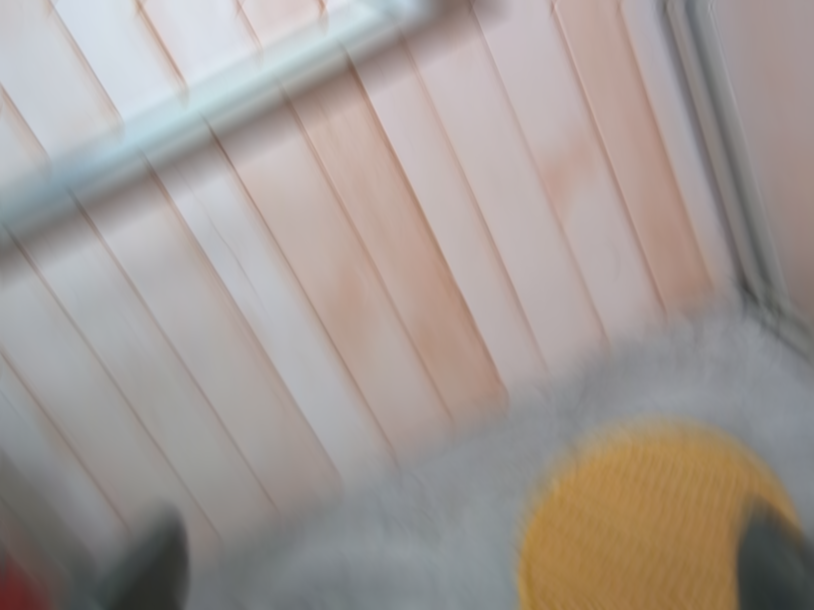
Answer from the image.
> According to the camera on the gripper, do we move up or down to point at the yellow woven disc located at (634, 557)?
down
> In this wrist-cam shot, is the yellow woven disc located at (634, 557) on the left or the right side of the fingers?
right
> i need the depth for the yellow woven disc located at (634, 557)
approx. 14.5 inches
